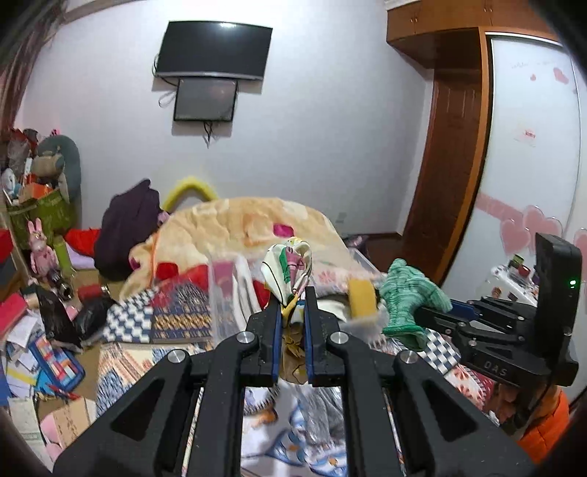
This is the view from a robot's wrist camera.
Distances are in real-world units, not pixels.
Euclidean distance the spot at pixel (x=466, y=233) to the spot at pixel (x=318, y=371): 1.51m
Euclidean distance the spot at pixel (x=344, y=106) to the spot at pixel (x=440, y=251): 1.60m
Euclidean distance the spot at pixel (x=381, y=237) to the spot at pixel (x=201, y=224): 2.08m
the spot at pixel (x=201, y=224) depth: 0.78m
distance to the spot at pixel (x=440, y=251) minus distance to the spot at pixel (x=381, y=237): -0.52m
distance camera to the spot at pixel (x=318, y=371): 0.07m
